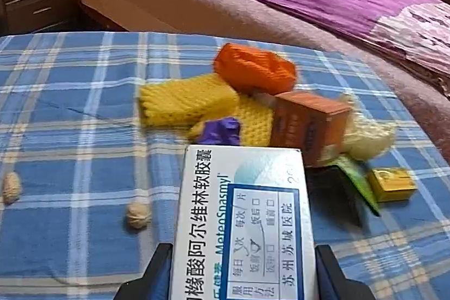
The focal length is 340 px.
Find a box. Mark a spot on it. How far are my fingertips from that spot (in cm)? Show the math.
Where the fingertips would meet: at (247, 253), depth ≈ 13.1 cm
Box: at (244, 296), depth ≈ 10.1 cm
Ahead = object depth - fingertip depth = 10.1 - 13.1 = -3.0 cm
Right of the fingertips ≈ -0.1 cm
Down from the fingertips ≈ 0.7 cm
Distance = sqrt(ahead^2 + right^2 + down^2) = sqrt((-3.0)^2 + (-0.1)^2 + 0.7^2) = 3.1 cm
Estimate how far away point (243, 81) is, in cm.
31.3
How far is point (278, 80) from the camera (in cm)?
30.9
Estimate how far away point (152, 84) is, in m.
0.311
